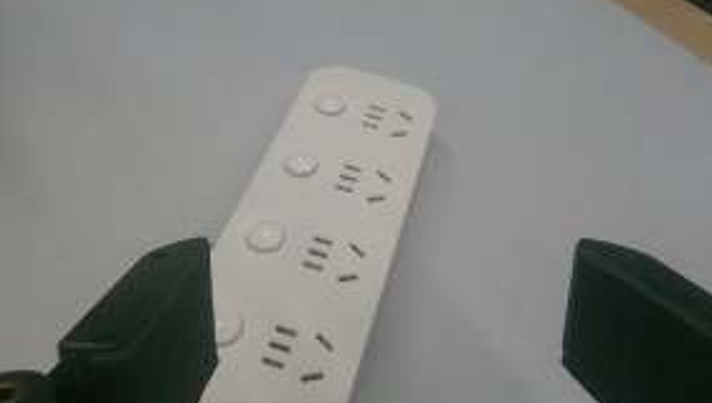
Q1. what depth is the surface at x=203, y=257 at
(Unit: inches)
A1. 3.6 in or so.

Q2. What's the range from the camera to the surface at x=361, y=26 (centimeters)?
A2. Roughly 37.5 cm from the viewpoint.

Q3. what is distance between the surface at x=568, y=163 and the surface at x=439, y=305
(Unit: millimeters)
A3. ~127 mm

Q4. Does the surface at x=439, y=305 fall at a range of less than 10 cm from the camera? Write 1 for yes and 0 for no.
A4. 0

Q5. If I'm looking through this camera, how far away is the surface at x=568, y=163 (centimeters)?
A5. About 31.6 cm from the camera.

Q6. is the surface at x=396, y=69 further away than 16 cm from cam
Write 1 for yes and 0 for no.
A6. 1

